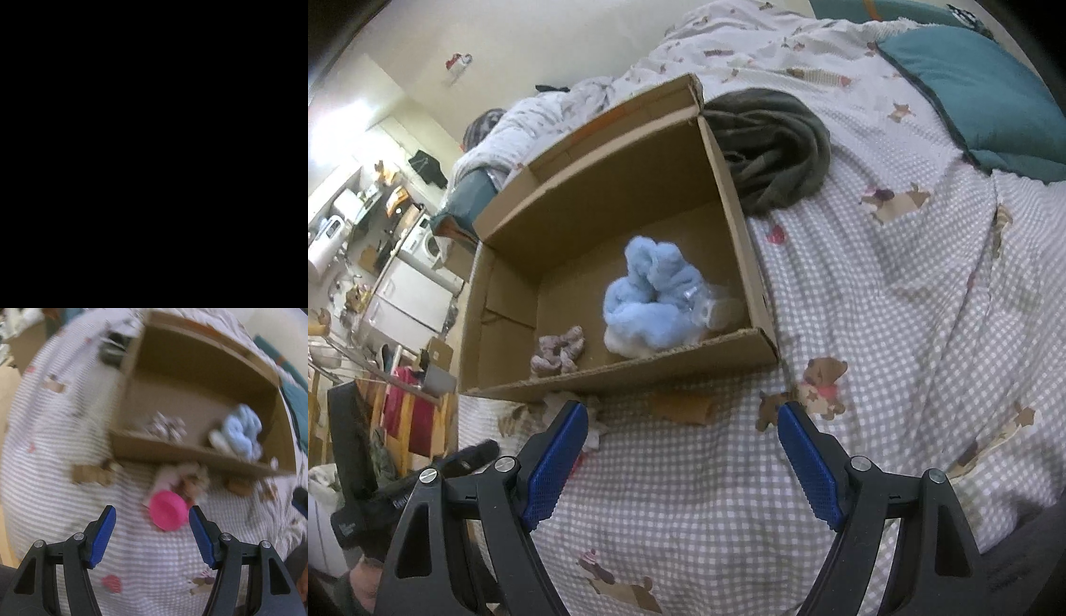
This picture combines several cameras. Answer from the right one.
Query: Tell me how far into the scene the grey-pink scrunchie seen at <559, 353> sits, measured from the camera. (in metres) Answer in JSON.
Result: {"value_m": 0.291}
Query: Say the depth of the surface at <753, 573>. (in metres) Answer in JSON.
Result: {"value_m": 0.121}
Query: How far is the dark grey garment seen at <772, 147> from me, looking through this camera, in metres? Answer in JSON.
Result: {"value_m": 0.250}
Query: Camera-to-surface at <781, 559> range, in metres? Answer in JSON.
Result: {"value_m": 0.121}
Query: From where the camera sits, does the surface at <716, 396> lie nearer than the surface at <508, 254>? Answer in JSON.
Result: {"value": true}
